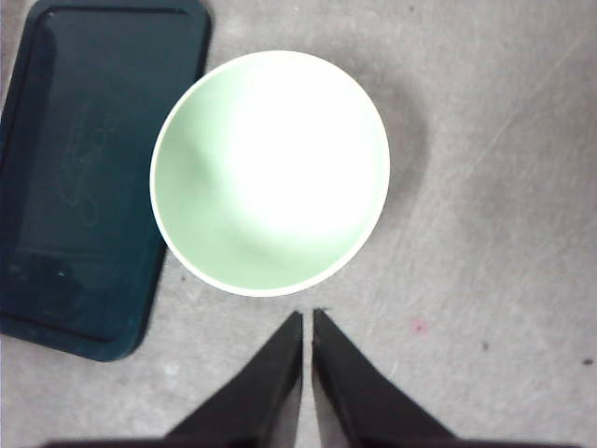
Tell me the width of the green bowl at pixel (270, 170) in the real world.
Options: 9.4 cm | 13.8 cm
13.8 cm
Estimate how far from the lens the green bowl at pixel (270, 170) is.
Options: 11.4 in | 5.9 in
11.4 in
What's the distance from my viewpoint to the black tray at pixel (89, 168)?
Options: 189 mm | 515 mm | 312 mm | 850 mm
312 mm
